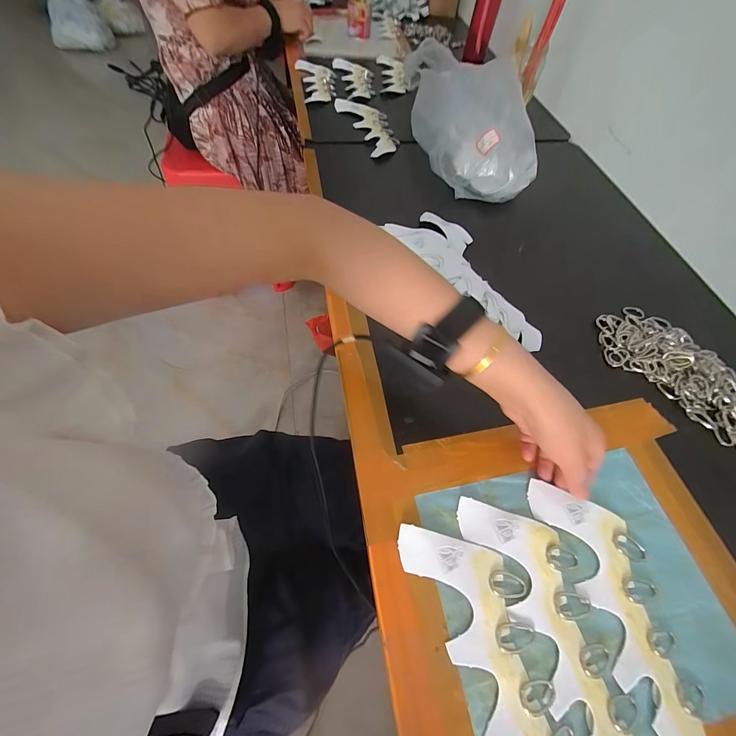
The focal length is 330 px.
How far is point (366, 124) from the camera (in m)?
0.672
